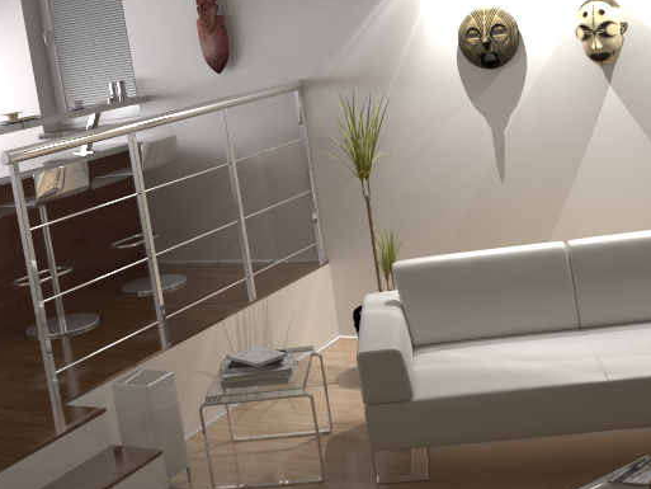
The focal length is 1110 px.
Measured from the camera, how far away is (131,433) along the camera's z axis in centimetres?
457

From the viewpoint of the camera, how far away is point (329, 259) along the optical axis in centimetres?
642

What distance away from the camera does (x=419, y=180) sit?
602cm

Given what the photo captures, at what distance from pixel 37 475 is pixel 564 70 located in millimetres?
3148

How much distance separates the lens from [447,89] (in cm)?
582

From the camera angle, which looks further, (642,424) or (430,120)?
(430,120)

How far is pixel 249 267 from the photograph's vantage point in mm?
5735

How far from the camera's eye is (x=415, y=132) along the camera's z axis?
5963mm

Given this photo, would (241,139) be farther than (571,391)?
Yes

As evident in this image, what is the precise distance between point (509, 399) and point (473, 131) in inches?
77.7

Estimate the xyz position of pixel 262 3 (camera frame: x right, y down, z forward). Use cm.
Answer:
(-36, -137, 621)

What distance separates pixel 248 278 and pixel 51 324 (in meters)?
1.05

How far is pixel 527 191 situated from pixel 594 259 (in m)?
1.07

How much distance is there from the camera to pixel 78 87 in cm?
719

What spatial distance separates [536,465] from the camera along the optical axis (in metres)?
4.46

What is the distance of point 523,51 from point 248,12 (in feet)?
5.31

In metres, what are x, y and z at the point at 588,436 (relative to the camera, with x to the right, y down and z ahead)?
(1.05, 0.76, 4.67)

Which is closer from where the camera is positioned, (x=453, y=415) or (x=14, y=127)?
(x=453, y=415)

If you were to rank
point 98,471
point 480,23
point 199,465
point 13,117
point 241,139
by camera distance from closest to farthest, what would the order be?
point 98,471
point 199,465
point 480,23
point 13,117
point 241,139

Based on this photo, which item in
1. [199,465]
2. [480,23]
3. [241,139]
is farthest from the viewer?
[241,139]

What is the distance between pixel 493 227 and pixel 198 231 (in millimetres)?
1888

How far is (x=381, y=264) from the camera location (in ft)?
18.6

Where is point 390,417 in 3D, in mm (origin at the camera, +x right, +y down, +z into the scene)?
(236, 639, 4247)
